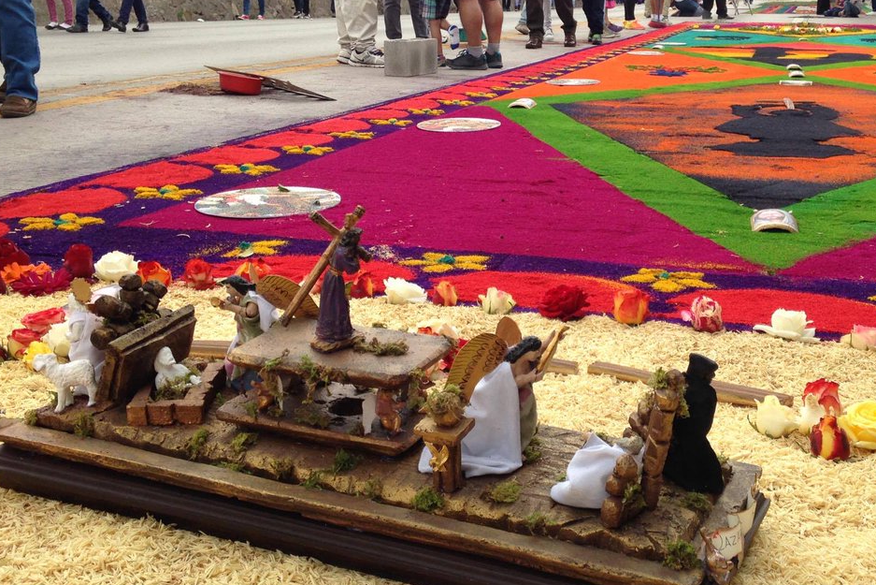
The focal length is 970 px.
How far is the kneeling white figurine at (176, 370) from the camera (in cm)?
180.3
